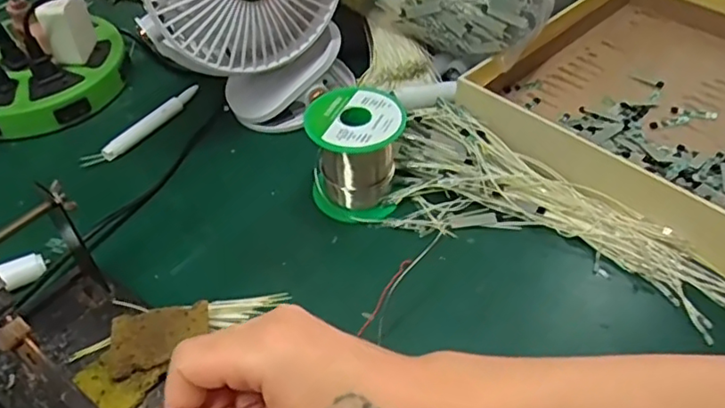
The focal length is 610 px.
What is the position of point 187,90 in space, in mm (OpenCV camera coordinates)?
(-159, -103, 553)

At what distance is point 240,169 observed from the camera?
0.494 metres

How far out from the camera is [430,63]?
0.545 m

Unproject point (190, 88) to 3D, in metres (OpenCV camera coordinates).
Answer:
(-0.157, -0.105, 0.554)

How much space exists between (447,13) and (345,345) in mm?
341

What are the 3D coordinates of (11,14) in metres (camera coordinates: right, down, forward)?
(-0.314, -0.169, 0.543)

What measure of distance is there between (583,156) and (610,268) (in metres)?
0.082

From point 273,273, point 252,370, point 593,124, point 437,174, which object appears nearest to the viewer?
point 252,370

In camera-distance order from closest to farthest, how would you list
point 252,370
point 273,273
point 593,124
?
point 252,370 < point 273,273 < point 593,124

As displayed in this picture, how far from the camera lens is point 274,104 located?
52.6cm

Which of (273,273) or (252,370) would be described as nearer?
(252,370)

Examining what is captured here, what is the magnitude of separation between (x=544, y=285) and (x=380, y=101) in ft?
0.558

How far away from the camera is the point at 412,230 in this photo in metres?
0.435

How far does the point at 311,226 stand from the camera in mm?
441

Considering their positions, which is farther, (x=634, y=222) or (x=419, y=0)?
(x=419, y=0)

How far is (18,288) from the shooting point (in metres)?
0.396

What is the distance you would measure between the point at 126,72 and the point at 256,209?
0.770ft

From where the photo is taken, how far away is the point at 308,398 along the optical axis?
0.794 feet

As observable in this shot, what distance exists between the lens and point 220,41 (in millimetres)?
455

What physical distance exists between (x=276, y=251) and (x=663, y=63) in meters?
0.438

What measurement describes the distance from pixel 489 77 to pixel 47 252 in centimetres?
37.5

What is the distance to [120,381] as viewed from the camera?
13.36 inches

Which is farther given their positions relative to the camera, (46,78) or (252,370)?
(46,78)
